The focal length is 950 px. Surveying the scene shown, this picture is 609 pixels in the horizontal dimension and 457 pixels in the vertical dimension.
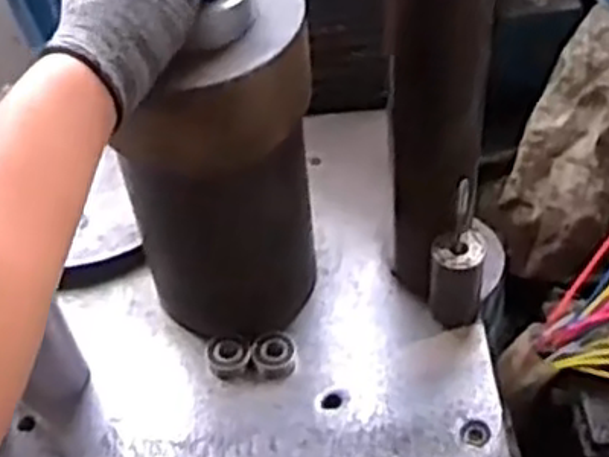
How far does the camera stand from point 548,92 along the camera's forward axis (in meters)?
0.901

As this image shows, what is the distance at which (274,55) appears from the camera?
0.567 metres

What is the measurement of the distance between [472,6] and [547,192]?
0.336 meters

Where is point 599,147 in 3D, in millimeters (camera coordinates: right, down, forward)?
(260, -72, 847)

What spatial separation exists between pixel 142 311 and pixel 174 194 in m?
0.166

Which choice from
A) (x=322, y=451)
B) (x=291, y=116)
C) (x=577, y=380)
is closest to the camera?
(x=291, y=116)

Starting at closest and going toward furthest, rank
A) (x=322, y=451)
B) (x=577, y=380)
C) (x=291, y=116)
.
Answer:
(x=291, y=116), (x=322, y=451), (x=577, y=380)

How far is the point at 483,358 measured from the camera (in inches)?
28.12

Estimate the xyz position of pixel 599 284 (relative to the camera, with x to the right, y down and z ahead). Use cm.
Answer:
(24.4, 4.6, 80.0)

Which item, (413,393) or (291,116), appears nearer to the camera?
(291,116)

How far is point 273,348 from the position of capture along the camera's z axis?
28.20 inches

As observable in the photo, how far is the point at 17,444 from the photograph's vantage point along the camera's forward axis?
0.683 meters

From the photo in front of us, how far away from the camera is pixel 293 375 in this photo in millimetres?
715

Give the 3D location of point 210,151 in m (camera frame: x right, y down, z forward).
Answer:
(-0.059, -0.048, 0.597)

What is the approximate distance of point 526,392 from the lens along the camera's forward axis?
804mm

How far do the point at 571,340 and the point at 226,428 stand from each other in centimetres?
30.2

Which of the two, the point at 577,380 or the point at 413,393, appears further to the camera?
the point at 577,380

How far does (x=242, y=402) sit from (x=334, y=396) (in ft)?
0.220

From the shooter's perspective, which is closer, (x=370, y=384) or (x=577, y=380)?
(x=370, y=384)

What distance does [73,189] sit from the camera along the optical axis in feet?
1.532

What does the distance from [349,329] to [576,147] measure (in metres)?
0.287

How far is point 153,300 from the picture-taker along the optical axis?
76.9 centimetres

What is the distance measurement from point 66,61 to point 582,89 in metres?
0.558
